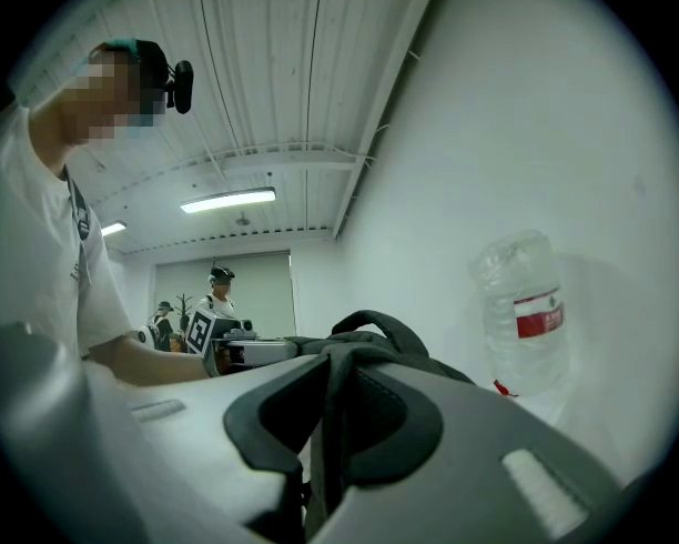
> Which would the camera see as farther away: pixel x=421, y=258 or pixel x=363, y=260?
Pixel x=363, y=260
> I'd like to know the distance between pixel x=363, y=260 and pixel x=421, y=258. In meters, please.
~1.18 m
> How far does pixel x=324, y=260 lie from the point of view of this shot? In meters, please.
~3.46 m
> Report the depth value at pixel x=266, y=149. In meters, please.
~1.52 m
